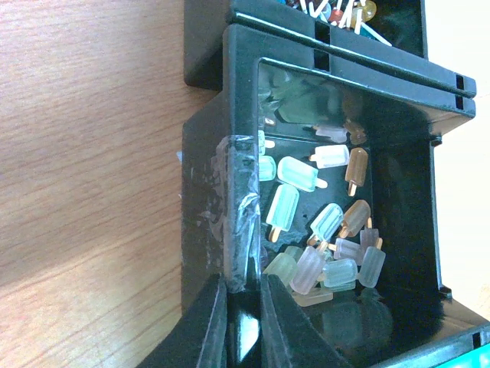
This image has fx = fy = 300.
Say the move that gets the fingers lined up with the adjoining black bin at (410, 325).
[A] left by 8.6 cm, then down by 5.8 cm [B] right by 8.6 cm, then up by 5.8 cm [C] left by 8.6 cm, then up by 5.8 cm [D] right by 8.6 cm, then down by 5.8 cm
D
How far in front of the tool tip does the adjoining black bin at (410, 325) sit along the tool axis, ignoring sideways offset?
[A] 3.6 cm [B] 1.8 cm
A
